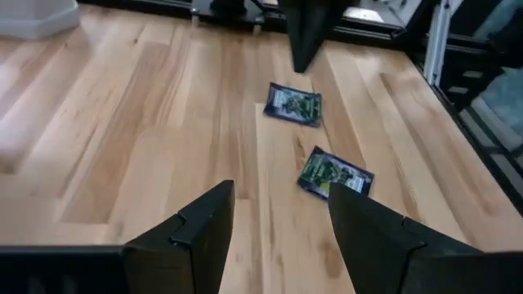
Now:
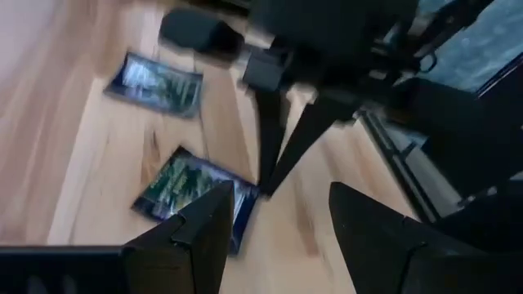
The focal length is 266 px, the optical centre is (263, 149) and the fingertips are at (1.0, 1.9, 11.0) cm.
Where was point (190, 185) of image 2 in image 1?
[327, 171]
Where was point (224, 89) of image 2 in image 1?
[336, 103]
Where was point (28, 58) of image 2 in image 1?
[220, 95]
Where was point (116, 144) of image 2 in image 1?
[278, 146]
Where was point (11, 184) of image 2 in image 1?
[235, 171]
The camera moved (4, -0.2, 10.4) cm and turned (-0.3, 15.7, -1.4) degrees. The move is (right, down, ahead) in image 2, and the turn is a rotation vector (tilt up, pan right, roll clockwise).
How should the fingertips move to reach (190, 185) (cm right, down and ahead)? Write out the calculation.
Match in image 1: (327, 171)
Lens distortion: small
Without the rotation = (327, 171) rotated by (0.3, -15.7, 1.4) degrees = (252, 170)
Parallax in x = 252 - 190 = 62 px
Pixels from centre = 252 - 263 = -11 px
Depth = (focal length · move right - pixels from centre · move ahead) / parallax = (266 · 4 - (-11) · 10.4) / 62 = (1064 - (-114.4)) / 62 = 1178.4 / 62 = 19.0 cm
Right of the camera = (x - centre x) · depth / focal length = (190 - 263) · 19.0 / 266 = -5.2 cm
Down from the camera = (y - centre y) · depth / focal length = (185 - 149) · 19.0 / 266 = 2.6 cm
Offset = (right, down, depth) - fingertips = (-5.2, 2.6, 19.0) - (1.0, 1.9, 11.0) = (-6.2, 0.7, 8.0) cm
Between the fingers? no
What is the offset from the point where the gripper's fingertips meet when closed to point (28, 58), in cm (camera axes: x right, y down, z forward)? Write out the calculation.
Match in image 1: (220, 95)
Lens distortion: small
Without the rotation = (220, 95) rotated by (0.3, -15.7, 1.4) degrees = (141, 87)
Parallax in x = 141 - 28 = 113 px
Pixels from centre = 141 - 263 = -122 px
Depth = (focal length · move right - pixels from centre · move ahead) / parallax = (266 · 4 - (-122) · 10.4) / 113 = (1064 - (-1268.8)) / 113 = 2332.8 / 113 = 20.6 cm
Right of the camera ≈ -18.5 cm
Down from the camera ≈ -7.2 cm
Offset = (right, down, depth) - fingertips = (-18.5, -7.2, 20.6) - (1.0, 1.9, 11.0) = (-19.5, -9.1, 9.6) cm
Between the fingers? no
